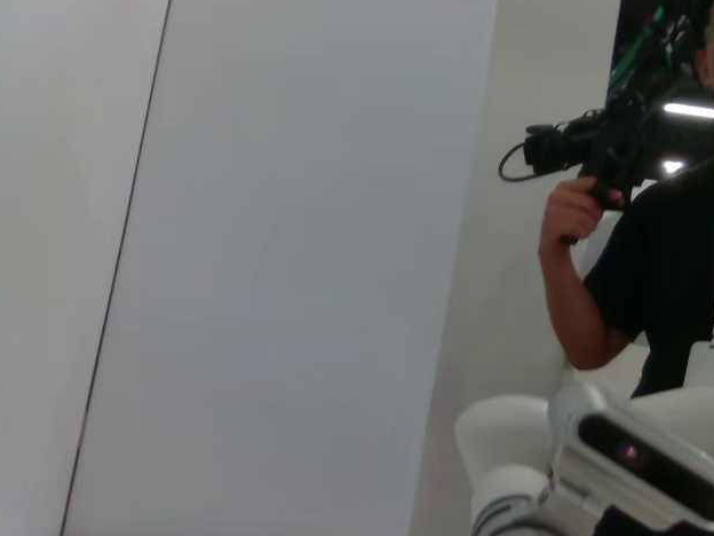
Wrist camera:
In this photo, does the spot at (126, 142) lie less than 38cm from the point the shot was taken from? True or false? False
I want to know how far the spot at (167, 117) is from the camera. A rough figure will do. 81cm
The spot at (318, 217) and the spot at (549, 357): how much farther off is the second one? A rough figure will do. 55cm
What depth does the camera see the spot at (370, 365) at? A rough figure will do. 78cm
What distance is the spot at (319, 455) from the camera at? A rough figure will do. 77cm
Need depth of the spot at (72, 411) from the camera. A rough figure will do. 75cm
